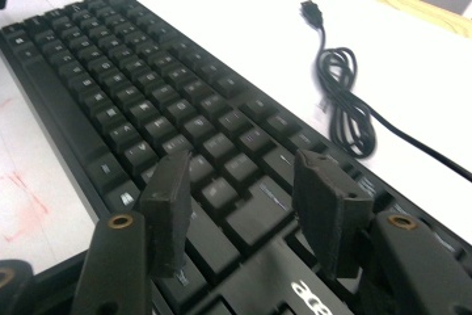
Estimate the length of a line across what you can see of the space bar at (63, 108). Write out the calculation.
Actual size ≈ 1.7 cm
Edges: (51, 117), (74, 102)
Apparent size = √((74 - 51)² + (117 - 102)²) = 27 px
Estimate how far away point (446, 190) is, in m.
0.17
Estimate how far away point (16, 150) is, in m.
0.19
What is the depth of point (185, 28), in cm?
28.0
